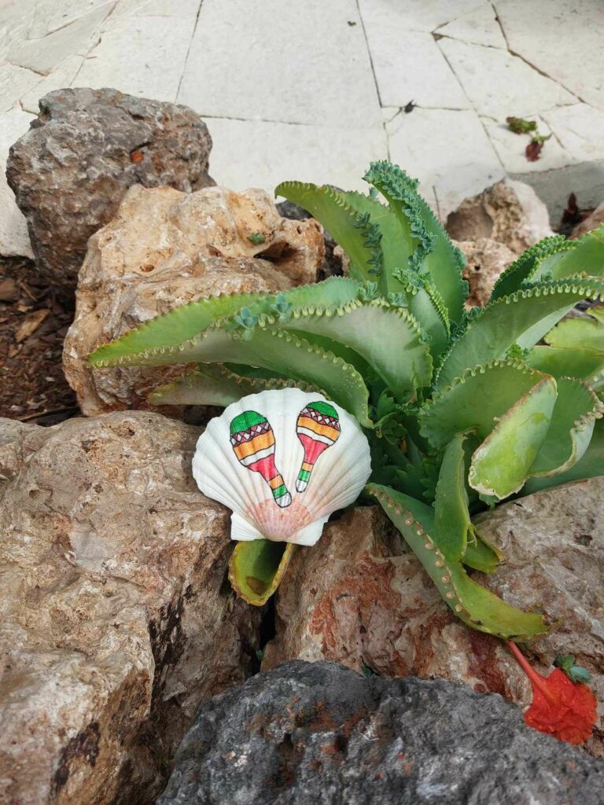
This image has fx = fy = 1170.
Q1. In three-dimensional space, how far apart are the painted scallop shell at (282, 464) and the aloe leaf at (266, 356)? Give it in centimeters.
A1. 6.8 centimeters

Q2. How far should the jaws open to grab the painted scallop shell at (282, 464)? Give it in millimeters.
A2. 108 millimeters

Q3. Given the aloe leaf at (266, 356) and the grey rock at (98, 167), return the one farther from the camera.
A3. the grey rock

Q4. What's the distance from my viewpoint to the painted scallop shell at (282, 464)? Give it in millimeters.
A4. 722 millimeters

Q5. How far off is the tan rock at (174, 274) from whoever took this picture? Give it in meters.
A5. 0.893 meters

